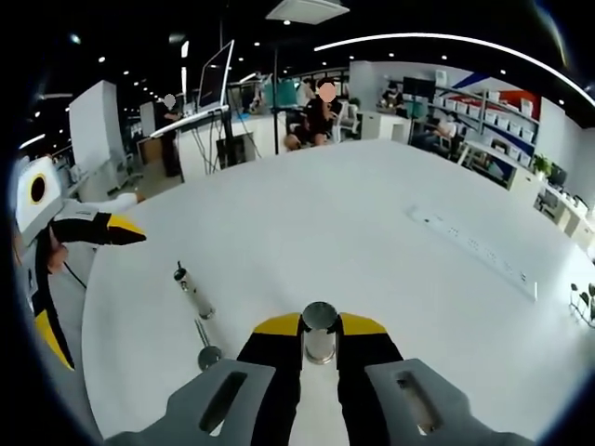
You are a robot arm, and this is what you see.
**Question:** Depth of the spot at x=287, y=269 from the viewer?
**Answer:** 22.2 centimeters

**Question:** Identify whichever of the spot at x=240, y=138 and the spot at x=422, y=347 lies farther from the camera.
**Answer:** The spot at x=240, y=138

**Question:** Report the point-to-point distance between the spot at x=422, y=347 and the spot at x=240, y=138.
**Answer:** 210.8 centimeters

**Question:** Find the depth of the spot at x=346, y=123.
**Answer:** 315.9 centimeters

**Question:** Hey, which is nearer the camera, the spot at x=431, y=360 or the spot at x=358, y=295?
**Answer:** The spot at x=431, y=360

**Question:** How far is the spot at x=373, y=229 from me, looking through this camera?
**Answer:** 28.2 centimeters

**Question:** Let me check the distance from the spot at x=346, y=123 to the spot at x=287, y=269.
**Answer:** 357.1 centimeters

